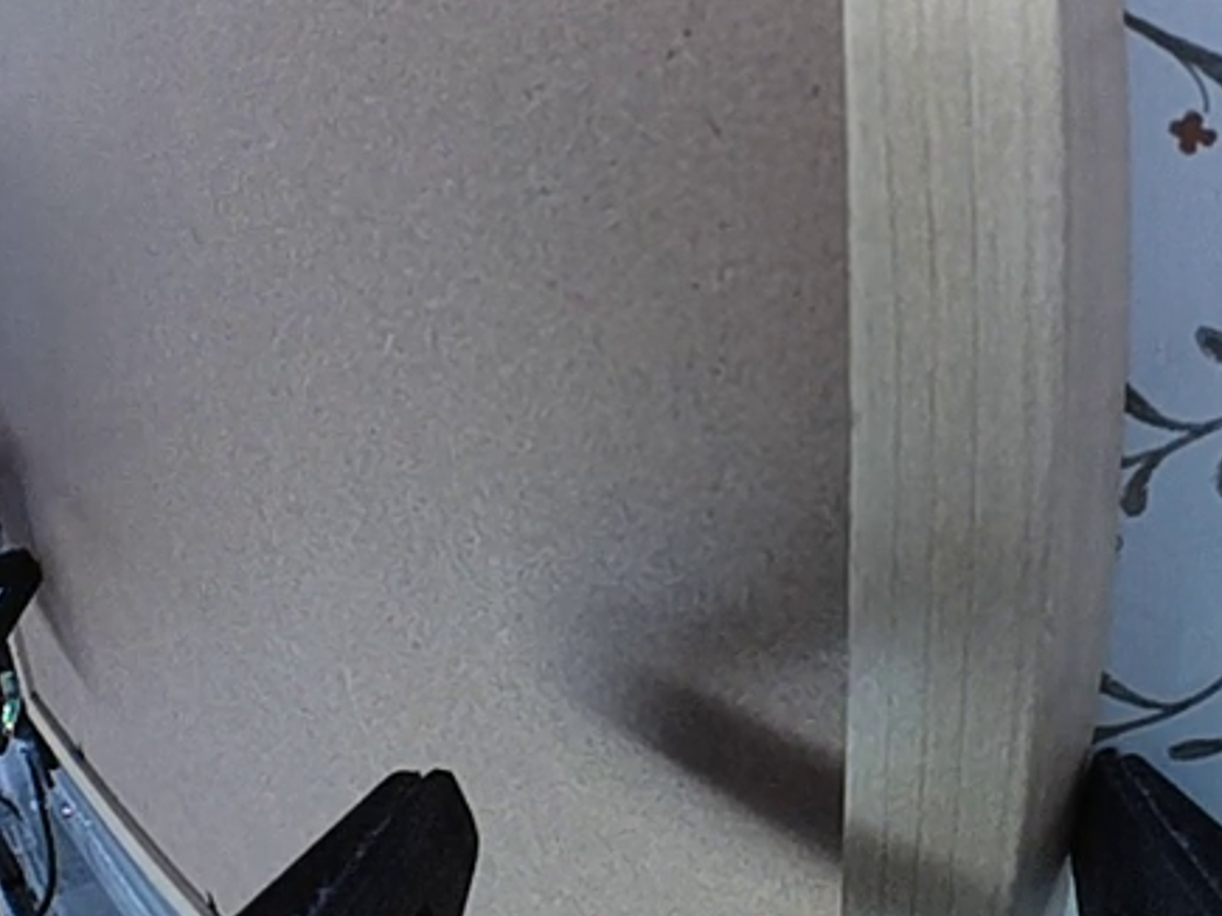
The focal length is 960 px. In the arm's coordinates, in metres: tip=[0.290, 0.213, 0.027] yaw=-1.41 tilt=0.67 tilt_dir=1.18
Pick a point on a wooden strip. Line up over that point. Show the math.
Wooden strip: at (987, 99)
Spot straight below the gripper: (825, 771)
Offset right in the picture ≈ 0.022 m
Offset up in the picture ≈ 0.072 m
Picture right, in the arm's axes = (cos(yaw), sin(yaw)) = (cos(-1.41), sin(-1.41)) = (0.160, -0.987)
Picture up, in the arm's axes = (-sin(yaw), cos(yaw)) = (0.987, 0.160)
Move = offset right × picture right + offset up × picture up = 0.022 × (0.160, -0.987) + 0.072 × (0.987, 0.160) = (0.075, -0.010) m
Target = tip + move = (0.290, 0.213) + (0.075, -0.010) = (0.365, 0.203) m
Distance to move = √(0.075² + (-0.010)²) = 0.076 m
Lined up to begin with (within 0.02 m)? 0.076 ≥ 0.02, so no
